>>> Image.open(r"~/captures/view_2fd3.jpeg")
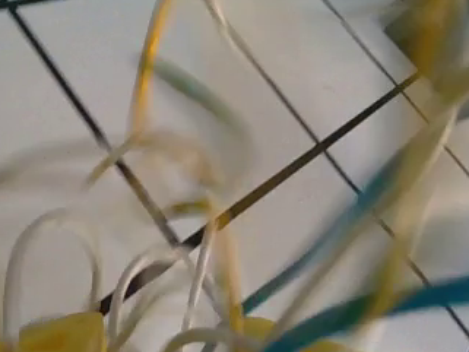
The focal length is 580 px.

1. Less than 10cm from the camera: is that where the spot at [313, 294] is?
no
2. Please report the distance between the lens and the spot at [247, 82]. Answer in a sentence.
The distance from the camera to the spot at [247, 82] is 24.6cm.
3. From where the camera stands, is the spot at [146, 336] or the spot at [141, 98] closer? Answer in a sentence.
Of the spot at [146, 336] and the spot at [141, 98], the one in front from the camera's view is the spot at [146, 336].
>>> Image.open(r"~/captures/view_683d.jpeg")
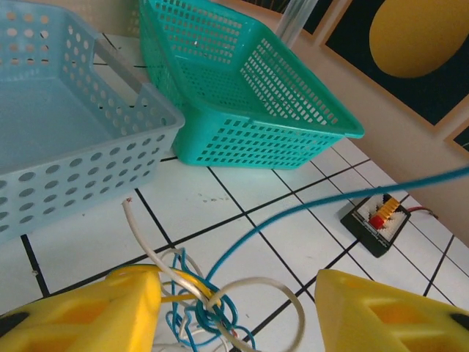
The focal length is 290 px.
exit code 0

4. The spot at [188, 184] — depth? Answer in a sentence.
From the viewpoint of this photo, the spot at [188, 184] is 32.5cm away.
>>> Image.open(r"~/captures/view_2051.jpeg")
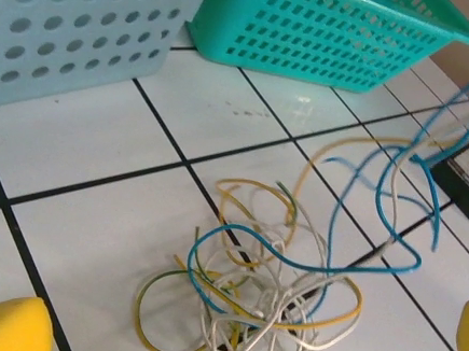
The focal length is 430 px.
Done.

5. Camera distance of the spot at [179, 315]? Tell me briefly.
The spot at [179, 315] appears at a camera distance of 19.5cm.
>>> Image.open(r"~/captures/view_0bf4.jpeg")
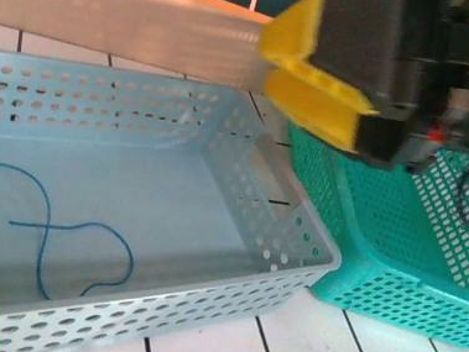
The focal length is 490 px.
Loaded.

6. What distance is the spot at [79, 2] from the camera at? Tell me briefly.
From the lens, the spot at [79, 2] is about 51.1cm away.
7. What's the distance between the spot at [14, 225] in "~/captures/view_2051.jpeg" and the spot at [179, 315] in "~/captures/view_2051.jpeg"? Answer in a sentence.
Taking depth into account, the spot at [14, 225] in "~/captures/view_2051.jpeg" and the spot at [179, 315] in "~/captures/view_2051.jpeg" are 8.2cm apart.
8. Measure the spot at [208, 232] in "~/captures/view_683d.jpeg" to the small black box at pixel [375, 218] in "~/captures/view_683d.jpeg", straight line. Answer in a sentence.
In the real scene, the spot at [208, 232] in "~/captures/view_683d.jpeg" and the small black box at pixel [375, 218] in "~/captures/view_683d.jpeg" are separated by 24.6cm, point to point.
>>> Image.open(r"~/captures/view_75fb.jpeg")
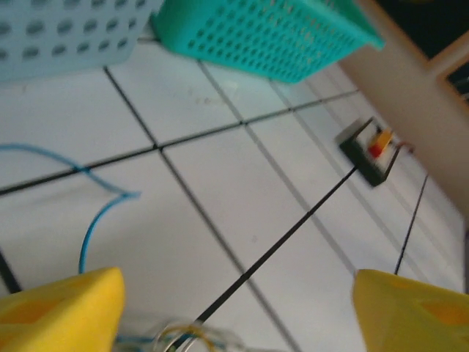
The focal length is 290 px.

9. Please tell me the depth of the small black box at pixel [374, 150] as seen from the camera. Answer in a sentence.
The depth of the small black box at pixel [374, 150] is 36.4cm.
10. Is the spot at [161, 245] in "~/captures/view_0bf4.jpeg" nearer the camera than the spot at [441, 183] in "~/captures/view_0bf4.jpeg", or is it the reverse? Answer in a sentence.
Of the spot at [161, 245] in "~/captures/view_0bf4.jpeg" and the spot at [441, 183] in "~/captures/view_0bf4.jpeg", the lower depth value goes to the spot at [161, 245] in "~/captures/view_0bf4.jpeg".
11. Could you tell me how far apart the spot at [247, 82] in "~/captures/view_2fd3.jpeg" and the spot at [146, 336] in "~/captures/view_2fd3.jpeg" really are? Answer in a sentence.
The distance of the spot at [247, 82] in "~/captures/view_2fd3.jpeg" from the spot at [146, 336] in "~/captures/view_2fd3.jpeg" is about 12.5cm.
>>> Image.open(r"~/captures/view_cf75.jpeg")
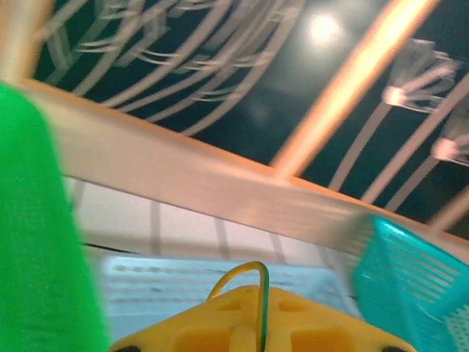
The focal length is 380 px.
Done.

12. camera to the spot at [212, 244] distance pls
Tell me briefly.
The spot at [212, 244] sits 52.3cm from the camera.
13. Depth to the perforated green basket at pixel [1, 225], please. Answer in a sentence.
By my estimate, the perforated green basket at pixel [1, 225] is 35.0cm from the camera.
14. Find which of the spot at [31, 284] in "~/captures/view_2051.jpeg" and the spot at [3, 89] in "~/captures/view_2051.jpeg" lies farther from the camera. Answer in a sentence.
For the spot at [31, 284] in "~/captures/view_2051.jpeg" versus the spot at [3, 89] in "~/captures/view_2051.jpeg", the deeper object is the spot at [3, 89] in "~/captures/view_2051.jpeg".
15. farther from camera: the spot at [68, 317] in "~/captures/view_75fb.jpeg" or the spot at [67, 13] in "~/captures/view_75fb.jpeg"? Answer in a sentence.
Comparing the spot at [68, 317] in "~/captures/view_75fb.jpeg" with the spot at [67, 13] in "~/captures/view_75fb.jpeg", the object at greater depth is the spot at [67, 13] in "~/captures/view_75fb.jpeg".
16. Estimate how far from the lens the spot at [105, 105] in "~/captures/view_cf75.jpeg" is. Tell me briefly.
The depth of the spot at [105, 105] in "~/captures/view_cf75.jpeg" is 43.0cm.
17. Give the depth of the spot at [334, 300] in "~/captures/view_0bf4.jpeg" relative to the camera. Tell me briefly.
The spot at [334, 300] in "~/captures/view_0bf4.jpeg" is at a depth of 44.7cm.
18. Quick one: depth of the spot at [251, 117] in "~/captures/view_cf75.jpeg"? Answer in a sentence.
The spot at [251, 117] in "~/captures/view_cf75.jpeg" has a depth from the camera of 47.0cm.
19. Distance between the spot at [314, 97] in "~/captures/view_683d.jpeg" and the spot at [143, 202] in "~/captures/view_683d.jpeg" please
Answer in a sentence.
A straight line from the spot at [314, 97] in "~/captures/view_683d.jpeg" to the spot at [143, 202] in "~/captures/view_683d.jpeg" would be 30.3cm long.
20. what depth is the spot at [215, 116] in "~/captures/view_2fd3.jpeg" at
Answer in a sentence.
From where the picture was taken, the spot at [215, 116] in "~/captures/view_2fd3.jpeg" is about 22.1cm away.
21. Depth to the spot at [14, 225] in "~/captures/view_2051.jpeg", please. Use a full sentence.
The camera's distance to the spot at [14, 225] in "~/captures/view_2051.jpeg" comes out to 18.5cm.
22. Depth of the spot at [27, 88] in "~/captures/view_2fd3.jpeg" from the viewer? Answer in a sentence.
The spot at [27, 88] in "~/captures/view_2fd3.jpeg" lies at roughly 17.2cm from the camera.
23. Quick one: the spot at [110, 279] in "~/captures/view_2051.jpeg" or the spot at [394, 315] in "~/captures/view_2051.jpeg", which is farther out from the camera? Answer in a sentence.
Between the spot at [110, 279] in "~/captures/view_2051.jpeg" and the spot at [394, 315] in "~/captures/view_2051.jpeg", the one that lies farther from the camera is the spot at [394, 315] in "~/captures/view_2051.jpeg".
